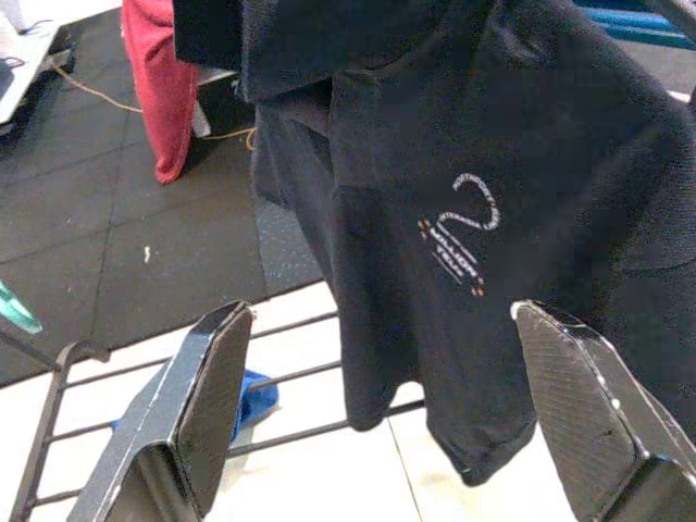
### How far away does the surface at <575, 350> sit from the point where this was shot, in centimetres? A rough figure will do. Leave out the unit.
8

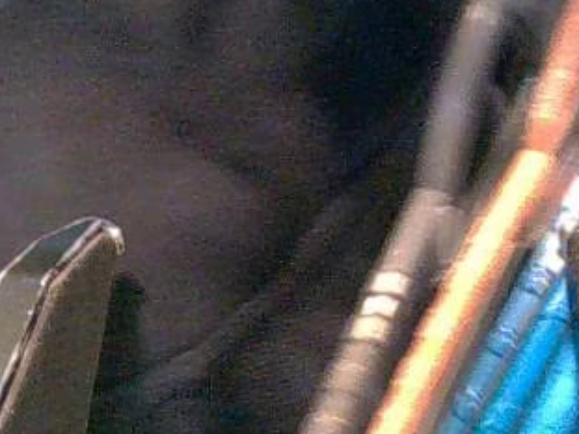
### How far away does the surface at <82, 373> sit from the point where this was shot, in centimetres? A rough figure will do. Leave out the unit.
9

